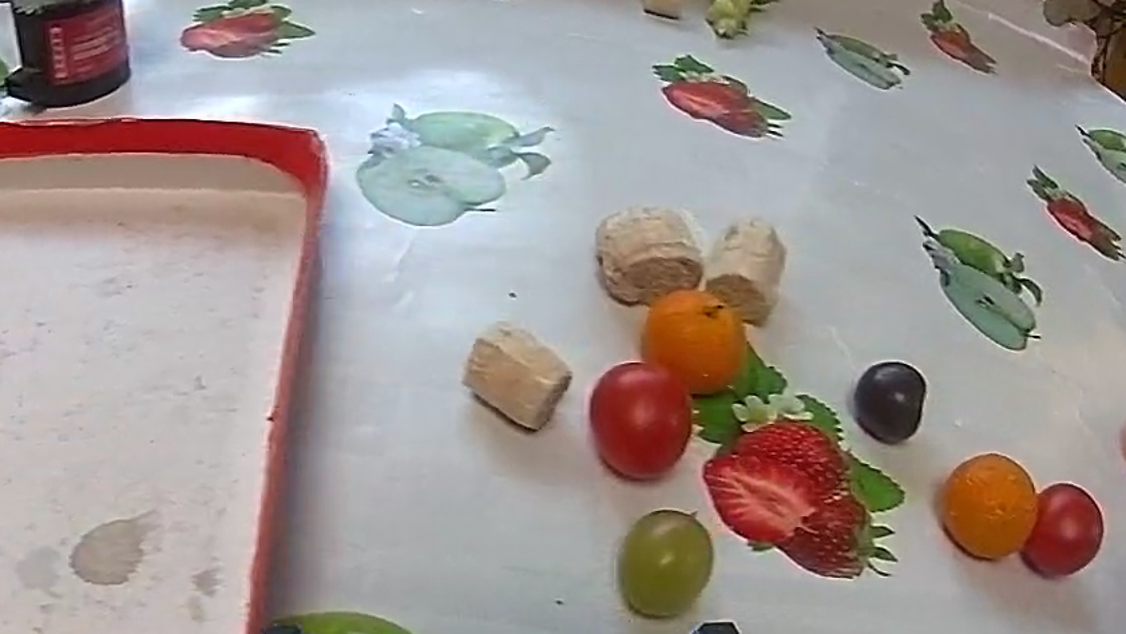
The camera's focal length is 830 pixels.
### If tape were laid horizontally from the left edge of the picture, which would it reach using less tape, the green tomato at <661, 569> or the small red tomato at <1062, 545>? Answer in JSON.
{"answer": "the green tomato"}

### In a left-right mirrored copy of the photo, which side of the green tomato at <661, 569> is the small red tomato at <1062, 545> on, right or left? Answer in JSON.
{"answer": "left"}

